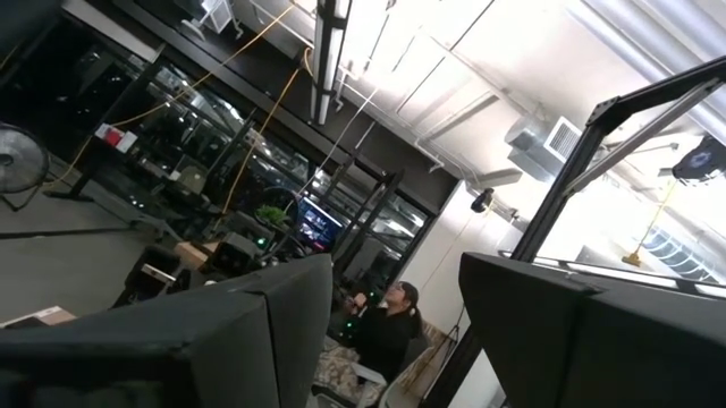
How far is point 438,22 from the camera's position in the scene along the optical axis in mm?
2815

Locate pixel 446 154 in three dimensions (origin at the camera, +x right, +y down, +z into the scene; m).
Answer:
(1.096, -0.716, 4.977)

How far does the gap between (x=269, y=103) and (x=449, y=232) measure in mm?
2943

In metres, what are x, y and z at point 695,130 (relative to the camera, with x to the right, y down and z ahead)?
(2.179, -0.505, 2.395)

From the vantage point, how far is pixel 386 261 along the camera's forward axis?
16.359 feet

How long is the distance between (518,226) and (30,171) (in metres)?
5.16

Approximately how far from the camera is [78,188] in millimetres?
3880

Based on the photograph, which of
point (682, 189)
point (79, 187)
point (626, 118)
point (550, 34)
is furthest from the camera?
point (79, 187)

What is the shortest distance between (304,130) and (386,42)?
183.5 centimetres

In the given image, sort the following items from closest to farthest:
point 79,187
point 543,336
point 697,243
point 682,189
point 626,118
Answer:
point 543,336 < point 626,118 < point 682,189 < point 697,243 < point 79,187

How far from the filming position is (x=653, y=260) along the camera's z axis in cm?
316.6

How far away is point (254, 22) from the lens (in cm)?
451.1

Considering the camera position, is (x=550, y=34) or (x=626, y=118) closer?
(x=626, y=118)

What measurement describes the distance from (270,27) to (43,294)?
11.703ft

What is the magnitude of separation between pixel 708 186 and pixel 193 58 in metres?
5.23

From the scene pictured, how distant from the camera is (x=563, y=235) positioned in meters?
3.65

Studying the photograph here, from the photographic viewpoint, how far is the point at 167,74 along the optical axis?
444.6 cm

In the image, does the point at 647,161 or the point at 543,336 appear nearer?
the point at 543,336

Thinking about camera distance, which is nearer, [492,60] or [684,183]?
[684,183]

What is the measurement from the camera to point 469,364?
0.73 m

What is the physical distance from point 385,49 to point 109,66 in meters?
3.21

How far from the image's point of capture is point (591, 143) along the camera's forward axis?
0.80m

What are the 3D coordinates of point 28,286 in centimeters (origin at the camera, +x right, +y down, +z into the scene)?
(-203.4, 47.6, 219.8)
